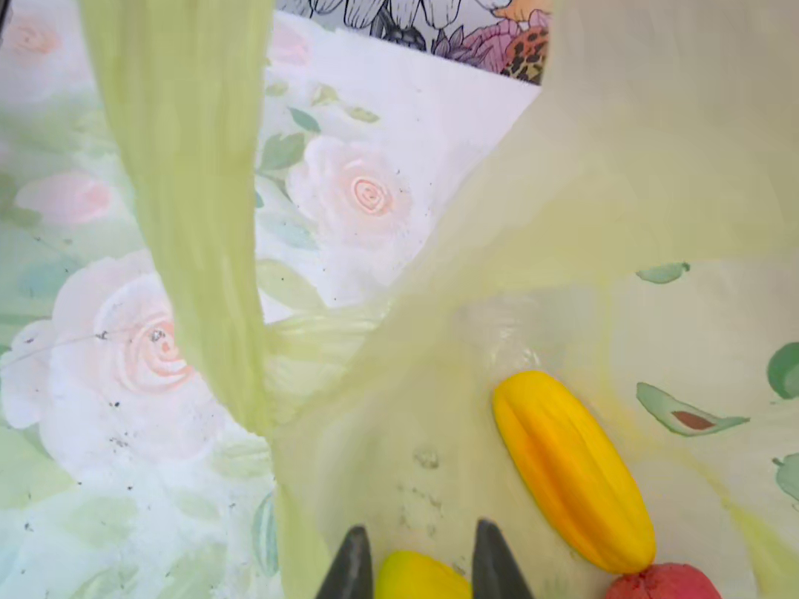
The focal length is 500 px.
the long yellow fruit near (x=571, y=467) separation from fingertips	23.2 centimetres.
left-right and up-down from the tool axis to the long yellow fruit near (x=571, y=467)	Right by 9.2 centimetres; down by 14.7 centimetres.
